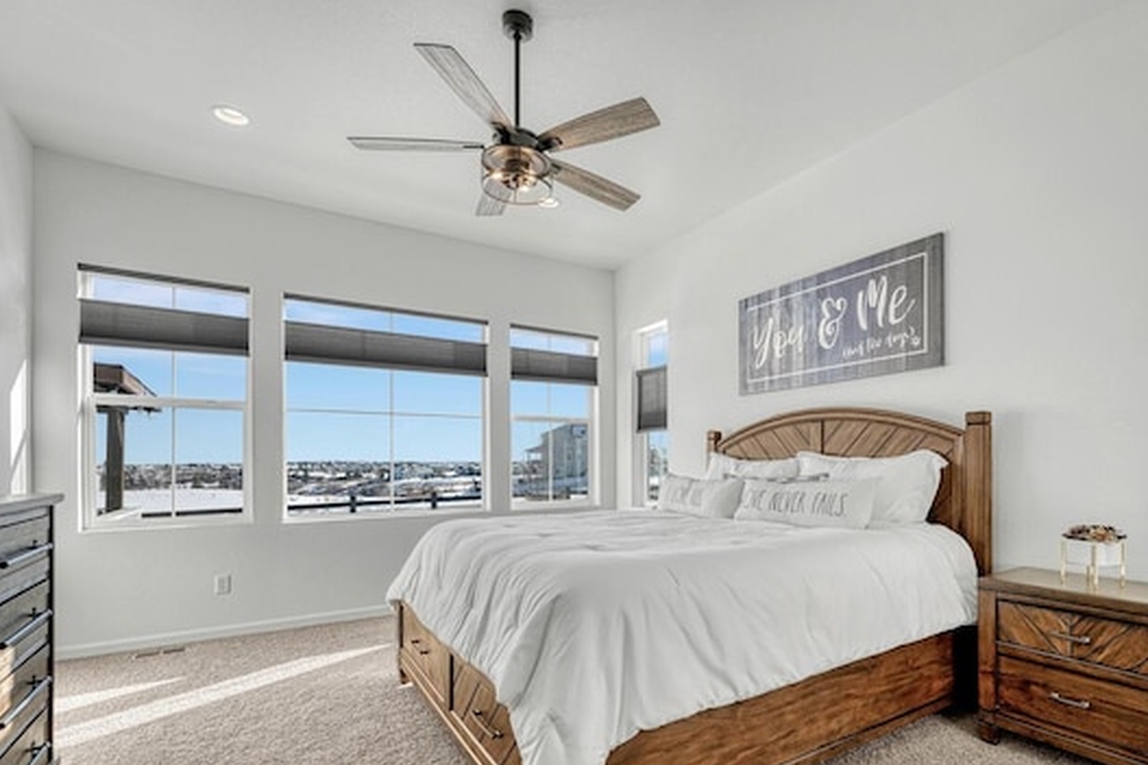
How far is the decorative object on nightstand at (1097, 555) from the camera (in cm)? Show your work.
Opposite edges: (1059, 555), (1126, 555)
Actual size ~ 27.6 cm
Apparent size = 1126 - 1059 = 67 px
Focal length ~ 600 px
Depth = focal length * actual size / apparent size = 600 * 27.6 / 67 = 247.2 cm
